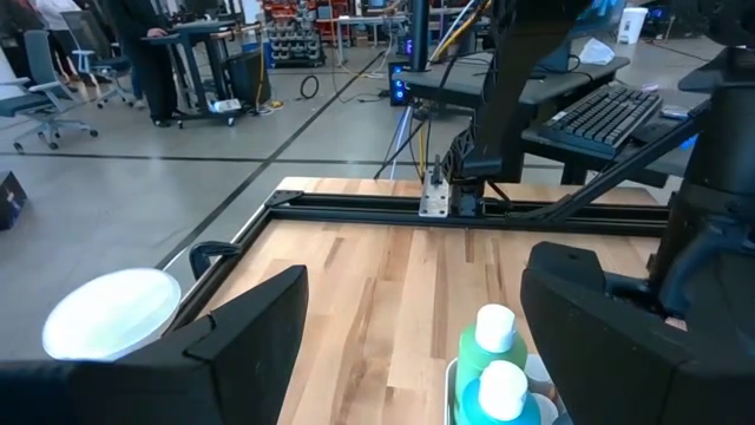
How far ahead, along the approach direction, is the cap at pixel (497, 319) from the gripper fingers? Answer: about 0.130m
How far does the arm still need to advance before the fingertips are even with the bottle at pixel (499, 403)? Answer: about 0.075m
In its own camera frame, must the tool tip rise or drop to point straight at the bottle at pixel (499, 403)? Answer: down
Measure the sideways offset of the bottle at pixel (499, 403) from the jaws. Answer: right by 0.059m
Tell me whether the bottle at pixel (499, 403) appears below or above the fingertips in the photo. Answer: below
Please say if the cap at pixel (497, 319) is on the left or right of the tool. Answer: right
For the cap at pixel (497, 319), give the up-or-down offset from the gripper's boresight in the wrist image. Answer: down by 0.104m
